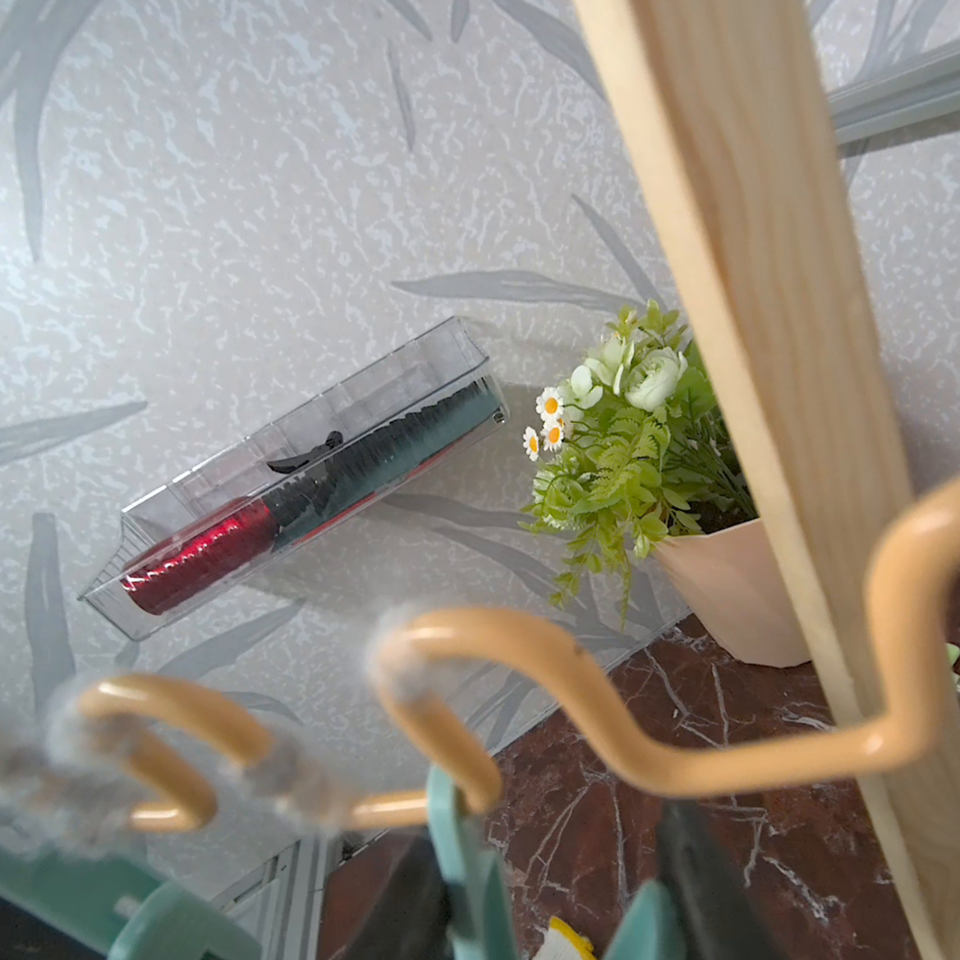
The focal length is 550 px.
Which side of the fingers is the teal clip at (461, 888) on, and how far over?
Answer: 0.5in to the left
